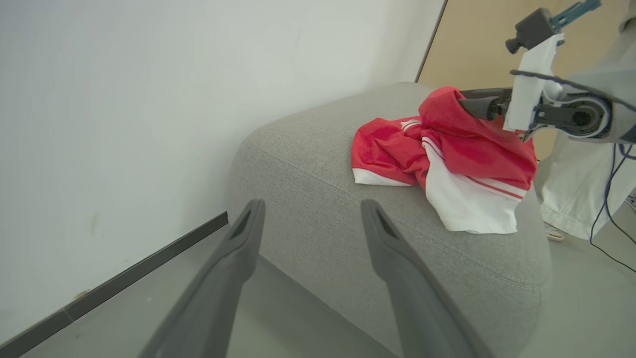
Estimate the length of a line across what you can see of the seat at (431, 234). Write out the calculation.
Physical span ≈ 48.4 cm
Edge pixels: (274, 122), (541, 313)
Span in the image = √((541 − 274)² + (313 − 122)²) = 328 px
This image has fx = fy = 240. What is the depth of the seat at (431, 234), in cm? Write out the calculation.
Distance = focal length × physical span / span in the image = 240 × 48.4 / 328 = 35.4 cm
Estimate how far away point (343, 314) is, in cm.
39.8
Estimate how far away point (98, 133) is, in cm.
34.3
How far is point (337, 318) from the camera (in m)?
0.52
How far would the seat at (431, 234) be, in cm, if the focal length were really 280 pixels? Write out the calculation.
Distance = focal length × physical span / span in the image = 280 × 48.4 / 328 = 41.3 cm
